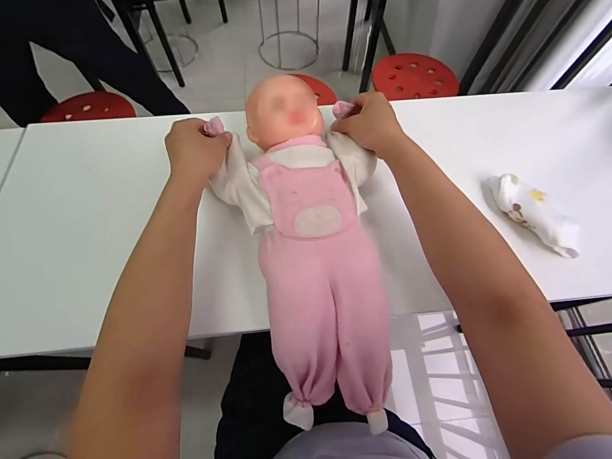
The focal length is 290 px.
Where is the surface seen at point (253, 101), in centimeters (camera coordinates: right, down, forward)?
(-7.7, -18.8, 42.7)

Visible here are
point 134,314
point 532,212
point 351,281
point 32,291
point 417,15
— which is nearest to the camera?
point 134,314

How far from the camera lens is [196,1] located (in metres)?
1.98

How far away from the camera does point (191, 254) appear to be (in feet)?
1.14

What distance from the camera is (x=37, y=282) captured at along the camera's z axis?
1.724ft

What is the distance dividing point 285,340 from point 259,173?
219 mm

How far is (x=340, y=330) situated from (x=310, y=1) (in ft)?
6.49

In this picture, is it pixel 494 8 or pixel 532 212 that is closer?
pixel 532 212

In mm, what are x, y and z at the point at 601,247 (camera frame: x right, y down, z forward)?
(562, 34, 553)

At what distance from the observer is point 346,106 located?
46.0cm

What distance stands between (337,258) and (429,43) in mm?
1249

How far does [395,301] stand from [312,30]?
1.96m

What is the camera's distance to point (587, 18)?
2.518 feet

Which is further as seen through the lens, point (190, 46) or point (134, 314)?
point (190, 46)

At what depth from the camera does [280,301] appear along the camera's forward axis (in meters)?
0.33

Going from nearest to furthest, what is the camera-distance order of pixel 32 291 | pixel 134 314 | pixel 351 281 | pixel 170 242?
pixel 134 314 < pixel 170 242 < pixel 351 281 < pixel 32 291

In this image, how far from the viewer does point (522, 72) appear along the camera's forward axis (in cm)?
89.8

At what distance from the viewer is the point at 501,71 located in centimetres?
102.1

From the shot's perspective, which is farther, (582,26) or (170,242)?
(582,26)

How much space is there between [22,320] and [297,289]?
50.0 cm

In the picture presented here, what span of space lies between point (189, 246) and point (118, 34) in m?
1.09

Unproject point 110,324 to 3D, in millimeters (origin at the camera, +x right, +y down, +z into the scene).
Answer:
(-182, 88, 271)

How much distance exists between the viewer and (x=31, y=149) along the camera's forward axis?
52.1 centimetres
